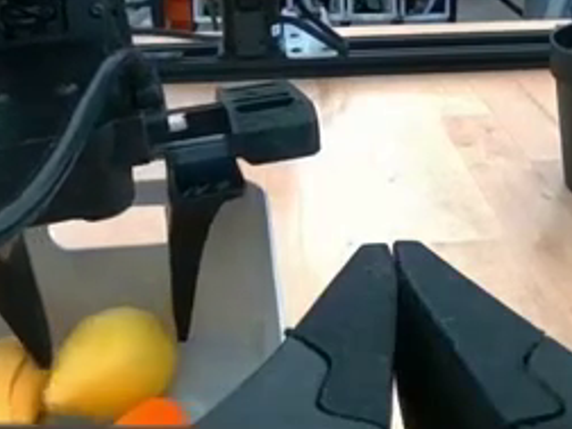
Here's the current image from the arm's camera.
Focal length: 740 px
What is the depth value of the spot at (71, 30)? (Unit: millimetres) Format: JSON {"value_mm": 240}
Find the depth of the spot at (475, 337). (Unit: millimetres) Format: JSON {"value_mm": 73}
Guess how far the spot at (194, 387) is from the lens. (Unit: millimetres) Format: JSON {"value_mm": 333}
